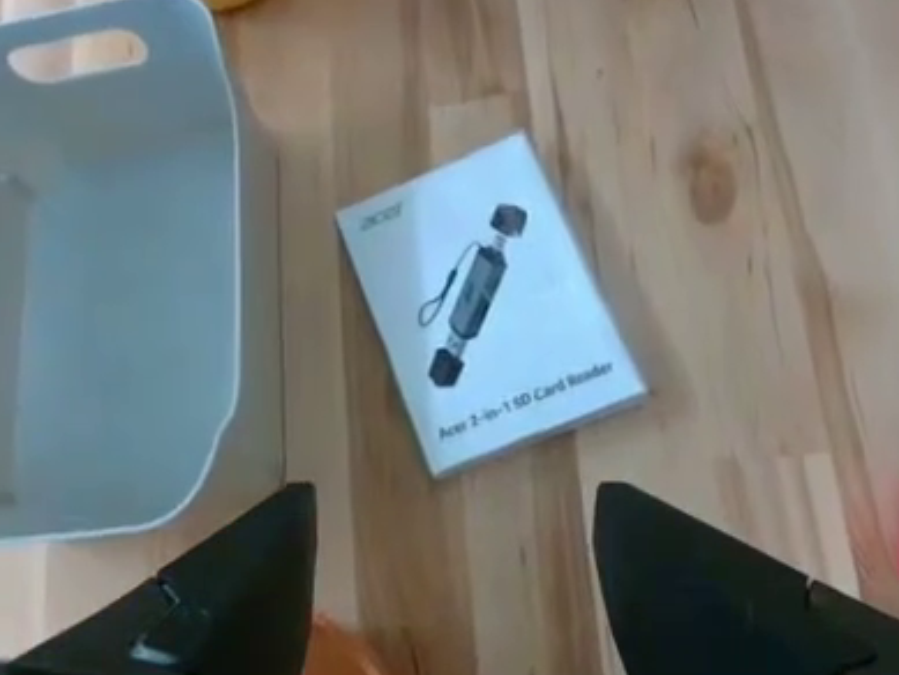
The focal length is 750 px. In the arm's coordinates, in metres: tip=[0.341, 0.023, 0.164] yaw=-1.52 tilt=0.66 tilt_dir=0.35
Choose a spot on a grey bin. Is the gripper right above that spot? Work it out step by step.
Grey bin: at (28, 294)
Spot straight below the gripper: (539, 574)
Gap right in the picture ~ -0.230 m
Gap up in the picture ~ 0.129 m
Picture right, in the arm's axes = (cos(yaw), sin(yaw)) = (cos(-1.52), sin(-1.52)) = (0.051, -0.999)
Picture up, in the arm's axes = (-sin(yaw), cos(yaw)) = (0.999, 0.051)
Move = gap right * picture right + gap up * picture up = -0.230 * (0.051, -0.999) + 0.129 * (0.999, 0.051) = (0.117, 0.236) m
New position = tip + move = (0.341, 0.023) + (0.117, 0.236) = (0.458, 0.259) m
Distance to move = sqrt(0.117**2 + 0.236**2) = 0.263 m
Lined up (within 0.02 m)? 0.263 >= 0.02, so no
